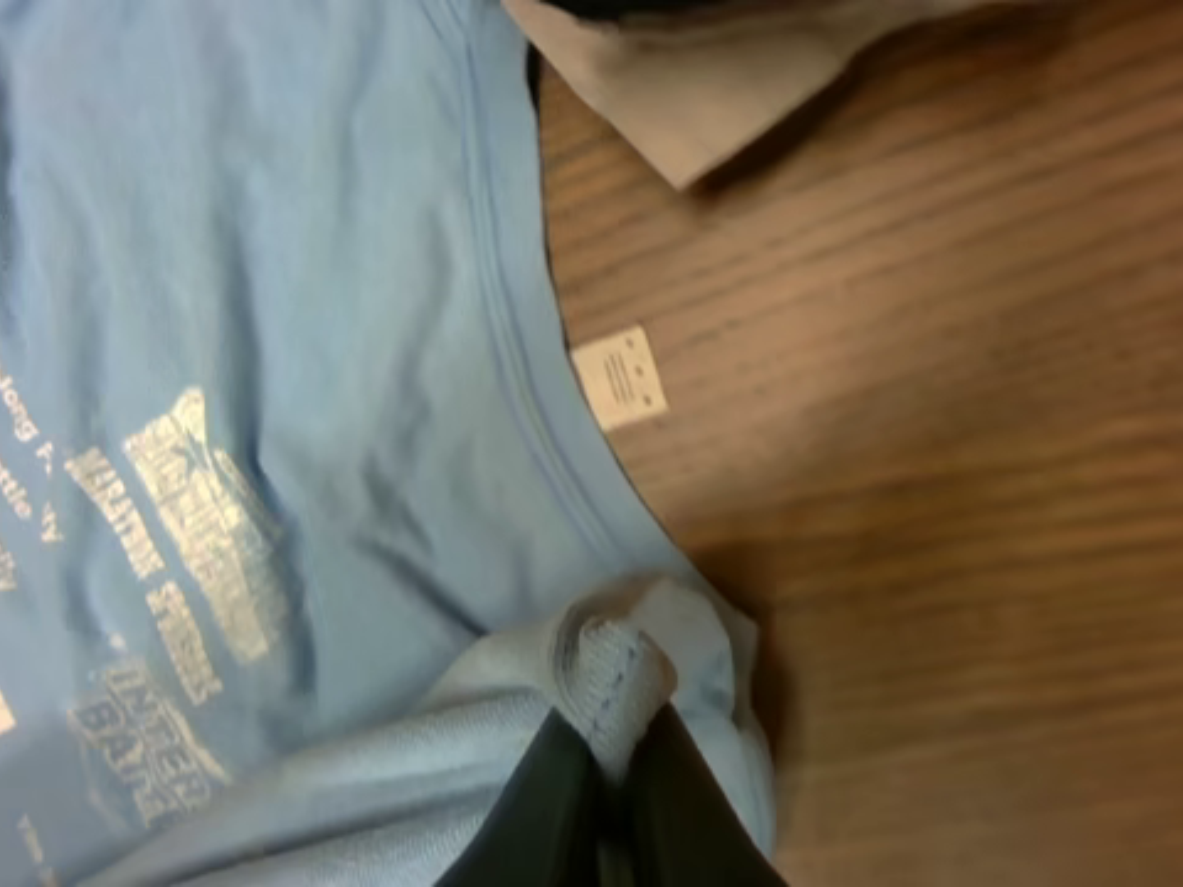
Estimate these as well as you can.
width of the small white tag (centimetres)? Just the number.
2.2
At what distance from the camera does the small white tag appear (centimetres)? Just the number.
23.9
